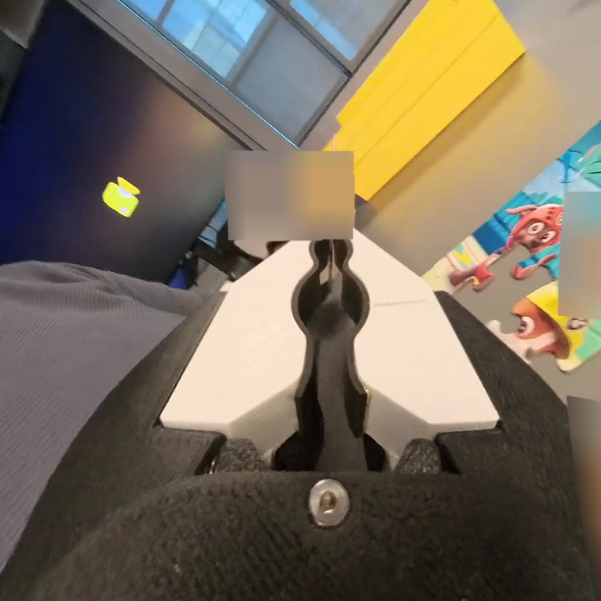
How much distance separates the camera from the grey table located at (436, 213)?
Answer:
31.5 cm.
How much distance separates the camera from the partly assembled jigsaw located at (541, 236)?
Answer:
19.1 cm.
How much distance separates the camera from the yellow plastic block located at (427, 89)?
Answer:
38.1 cm.
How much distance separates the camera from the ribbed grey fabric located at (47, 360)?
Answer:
29.5 cm.
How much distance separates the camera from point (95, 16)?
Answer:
251.1 cm.
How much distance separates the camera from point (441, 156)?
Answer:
38.1 cm.
